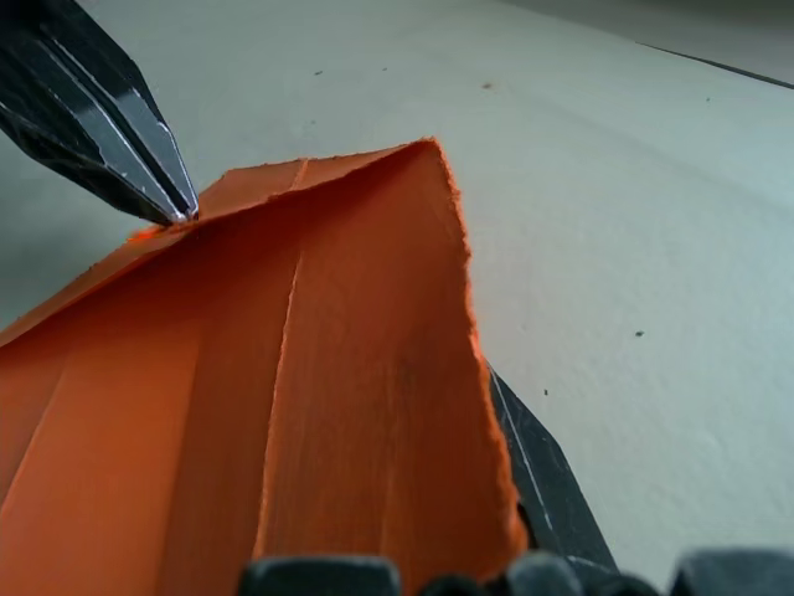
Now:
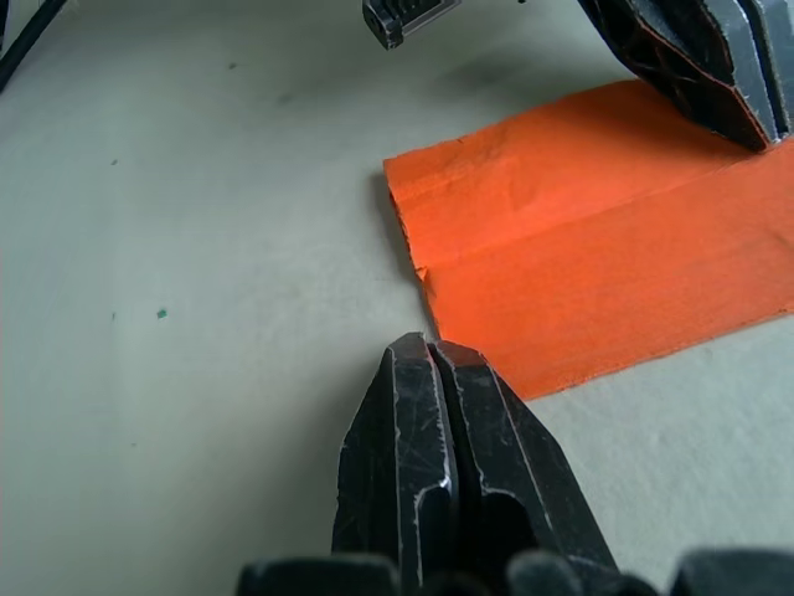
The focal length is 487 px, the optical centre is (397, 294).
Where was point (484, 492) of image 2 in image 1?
on the gripper
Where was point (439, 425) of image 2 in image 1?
on the gripper
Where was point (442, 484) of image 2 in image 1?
on the gripper
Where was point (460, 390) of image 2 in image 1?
on the gripper
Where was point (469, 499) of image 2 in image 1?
on the gripper
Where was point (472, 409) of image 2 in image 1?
on the gripper
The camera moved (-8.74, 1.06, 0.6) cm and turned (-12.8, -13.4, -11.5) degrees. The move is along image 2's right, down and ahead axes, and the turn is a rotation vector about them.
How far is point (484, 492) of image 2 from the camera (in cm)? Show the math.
Match in image 1: it moves with the camera, so can't triangulate
Depth by eye ≈ 5.9 cm
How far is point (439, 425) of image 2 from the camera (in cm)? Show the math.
Match in image 1: it moves with the camera, so can't triangulate
Depth by eye ≈ 6.7 cm
